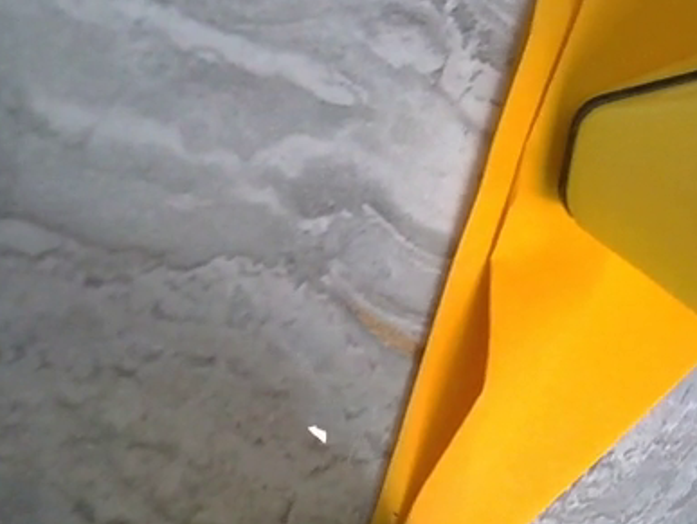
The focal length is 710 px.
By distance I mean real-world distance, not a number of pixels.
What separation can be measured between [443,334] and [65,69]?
5.3 centimetres

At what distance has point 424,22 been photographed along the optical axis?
84mm

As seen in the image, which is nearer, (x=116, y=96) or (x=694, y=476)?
(x=116, y=96)

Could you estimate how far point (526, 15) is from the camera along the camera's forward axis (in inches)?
3.65

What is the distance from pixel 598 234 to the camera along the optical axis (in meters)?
0.091

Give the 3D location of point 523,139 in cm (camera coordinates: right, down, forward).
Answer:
(2.3, -1.6, 9.4)

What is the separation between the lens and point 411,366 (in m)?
0.091

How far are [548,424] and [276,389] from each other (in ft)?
0.158

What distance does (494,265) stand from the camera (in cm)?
9.5

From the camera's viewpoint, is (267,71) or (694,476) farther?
(694,476)

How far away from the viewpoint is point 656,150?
0.271 feet

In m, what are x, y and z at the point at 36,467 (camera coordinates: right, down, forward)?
(-0.029, 0.019, 0.066)

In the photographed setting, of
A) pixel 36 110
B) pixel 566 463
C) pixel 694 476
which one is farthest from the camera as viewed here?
pixel 694 476

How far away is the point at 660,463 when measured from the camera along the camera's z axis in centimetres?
12.9

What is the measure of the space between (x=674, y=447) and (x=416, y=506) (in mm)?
65

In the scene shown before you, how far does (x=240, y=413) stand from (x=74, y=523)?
0.064 ft

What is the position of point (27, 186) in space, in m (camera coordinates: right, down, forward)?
(-0.028, -0.006, 0.063)

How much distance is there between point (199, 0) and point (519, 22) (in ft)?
0.142

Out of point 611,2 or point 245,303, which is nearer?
point 245,303

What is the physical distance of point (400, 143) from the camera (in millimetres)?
84

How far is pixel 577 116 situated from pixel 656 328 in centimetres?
4.5

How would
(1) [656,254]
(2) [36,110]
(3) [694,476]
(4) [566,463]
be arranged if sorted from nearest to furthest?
(2) [36,110], (1) [656,254], (4) [566,463], (3) [694,476]

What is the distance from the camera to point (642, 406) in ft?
0.396
